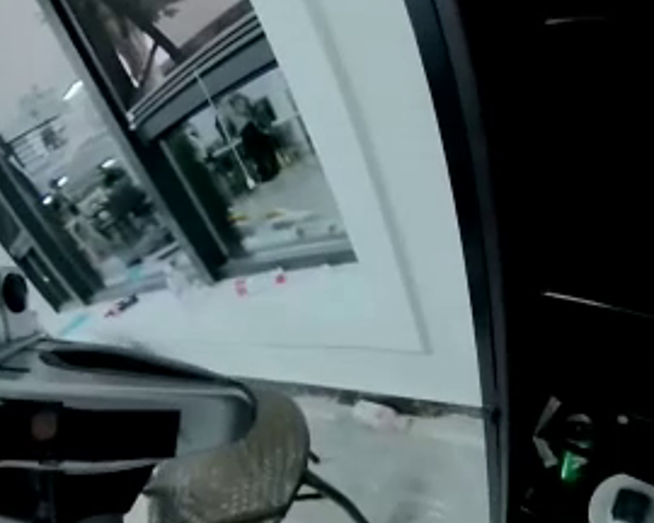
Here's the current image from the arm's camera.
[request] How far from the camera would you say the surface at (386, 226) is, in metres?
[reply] It's 0.728 metres away.
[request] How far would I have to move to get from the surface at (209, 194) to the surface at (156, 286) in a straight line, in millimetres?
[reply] Somewhere around 709 millimetres.
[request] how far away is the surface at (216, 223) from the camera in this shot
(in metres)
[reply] I'd say 1.538 metres.
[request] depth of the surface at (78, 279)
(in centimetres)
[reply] About 246.8 centimetres from the camera.
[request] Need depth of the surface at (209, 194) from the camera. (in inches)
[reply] It's roughly 58.3 inches from the lens.
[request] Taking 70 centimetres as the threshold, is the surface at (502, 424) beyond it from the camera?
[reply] no
